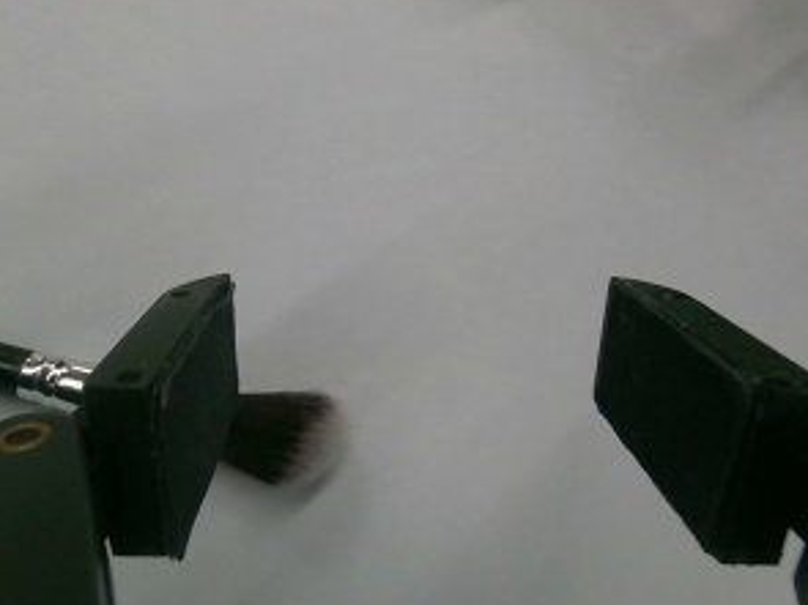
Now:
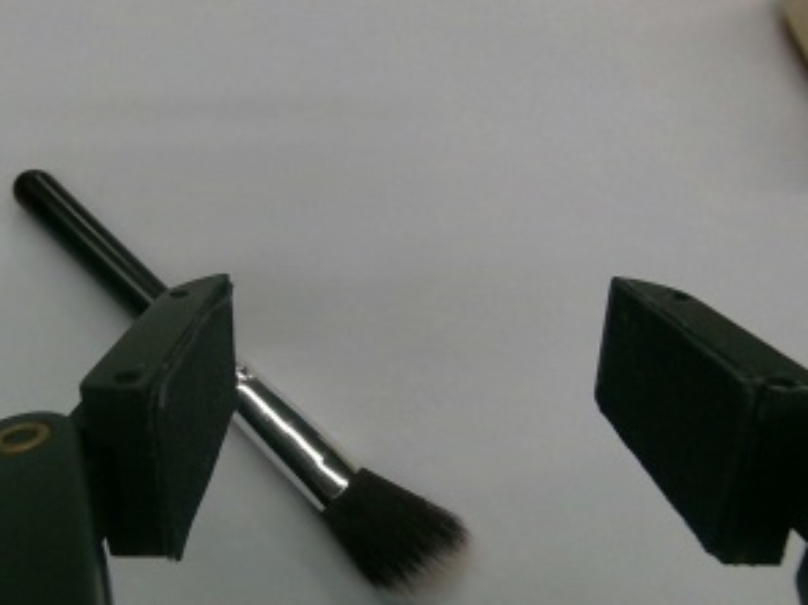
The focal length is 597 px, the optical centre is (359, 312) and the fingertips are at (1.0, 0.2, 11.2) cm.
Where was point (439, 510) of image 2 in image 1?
[303, 394]
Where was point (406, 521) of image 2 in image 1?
[277, 415]
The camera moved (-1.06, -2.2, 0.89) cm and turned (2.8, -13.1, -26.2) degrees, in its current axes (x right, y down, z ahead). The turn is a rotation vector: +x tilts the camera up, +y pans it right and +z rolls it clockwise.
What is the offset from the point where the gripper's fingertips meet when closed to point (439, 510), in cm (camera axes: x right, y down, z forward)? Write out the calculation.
In image 1: (303, 394)
Lens distortion: small
Corrected for the turn = (303, 394) rotated by (-2.8, 13.1, 26.2) degrees = (398, 420)
Parallax in y = 420 - 510 = -90 px
Pixels from centre = 420 - 312 = 108 px
Depth = (focal length * move down - pixels from centre * move ahead) / parallax = (597 * (-2.2) - 108 * 0.89) / (-90) = (-1313.4 - 96.12) / (-90) = -1409.52 / (-90) = 15.7 cm
Right of the camera = (x - centre x) * depth / focal length = (439 - 359) * 15.7 / 597 = 2.1 cm
Down from the camera = (y - centre y) * depth / focal length = (510 - 312) * 15.7 / 597 = 5.2 cm
Offset = (right, down, depth) - fingertips = (2.1, 5.2, 15.7) - (1.0, 0.2, 11.2) = (1.1, 5.0, 4.5) cm
Between the fingers? no
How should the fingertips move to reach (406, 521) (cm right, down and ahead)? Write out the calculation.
In image 1: (277, 415)
Lens distortion: small
Corrected for the turn = (277, 415) rotated by (-2.8, 13.1, 26.2) degrees = (366, 427)
Parallax in y = 427 - 521 = -94 px
Pixels from centre = 427 - 312 = 115 px
Depth = (focal length * move down - pixels from centre * move ahead) / parallax = (597 * (-2.2) - 115 * 0.89) / (-94) = (-1313.4 - 102.35) / (-94) = -1415.75 / (-94) = 15.1 cm
Right of the camera = (x - centre x) * depth / focal length = (406 - 359) * 15.1 / 597 = 1.2 cm
Down from the camera = (y - centre y) * depth / focal length = (521 - 312) * 15.1 / 597 = 5.3 cm
Offset = (right, down, depth) - fingertips = (1.2, 5.3, 15.1) - (1.0, 0.2, 11.2) = (0.2, 5.1, 3.9) cm
Between the fingers? no
